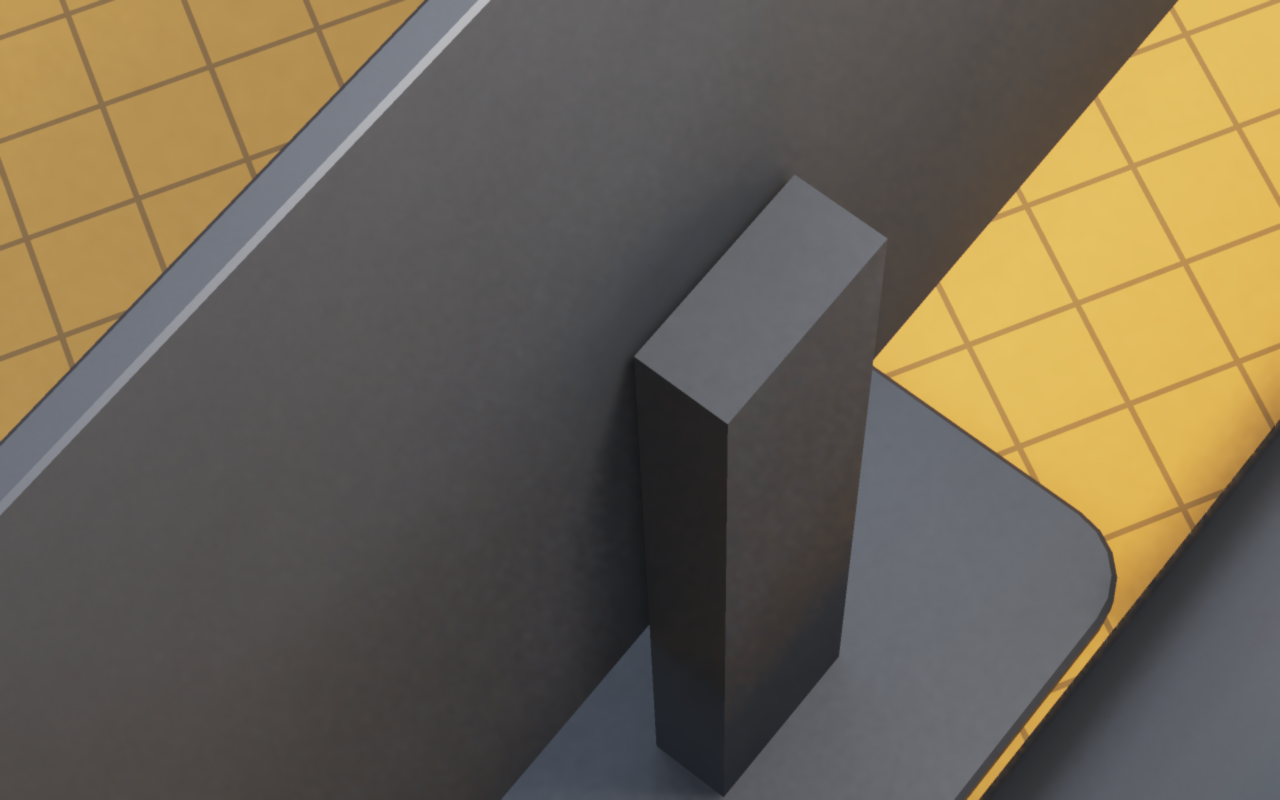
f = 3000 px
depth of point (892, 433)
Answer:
Approx. 91.3 centimeters
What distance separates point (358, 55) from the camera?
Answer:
Approx. 98.4 centimeters
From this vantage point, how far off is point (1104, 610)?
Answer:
Approx. 89.0 centimeters
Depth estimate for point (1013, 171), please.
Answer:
Approx. 81.8 centimeters
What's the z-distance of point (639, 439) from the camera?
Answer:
Approx. 66.8 centimeters
